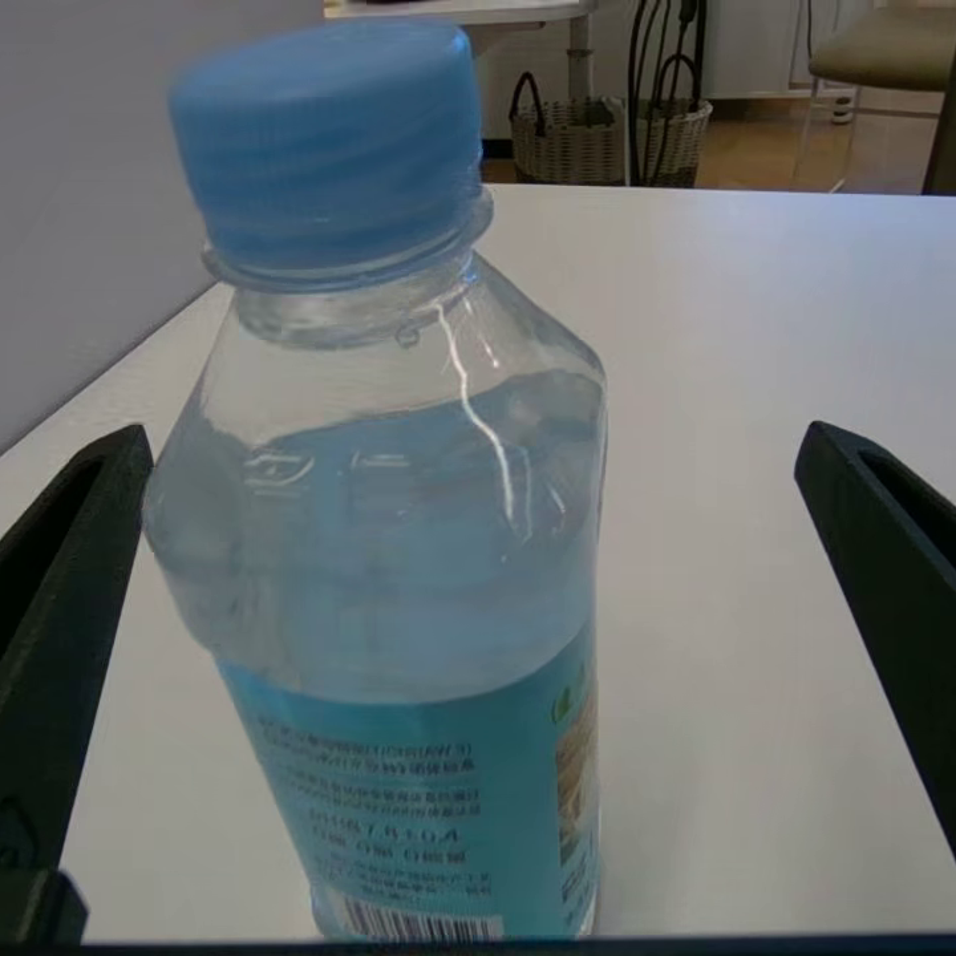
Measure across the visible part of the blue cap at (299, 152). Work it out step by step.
Real size ≈ 3.1 cm
Edge pixels: (187, 172), (480, 122)
Apparent size = sqrt((480 - 187)^2 + (172 - 122)^2) = 297 px
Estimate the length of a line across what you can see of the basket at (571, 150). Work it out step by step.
Real size ≈ 24.3 cm
Edge pixels: (511, 127), (622, 131)
Apparent size = sqrt((622 - 511)^2 + (131 - 127)^2) = 111 px
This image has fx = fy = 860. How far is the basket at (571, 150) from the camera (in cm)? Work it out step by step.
Distance = focal length * real size / apparent size = 860 * 24.3 / 111 = 188.3 cm
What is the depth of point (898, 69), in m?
1.793
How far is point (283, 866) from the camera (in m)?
0.201
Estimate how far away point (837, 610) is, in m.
0.239
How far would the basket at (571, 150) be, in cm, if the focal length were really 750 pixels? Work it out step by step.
Distance = focal length * real size / apparent size = 750 * 24.3 / 111 = 164.2 cm
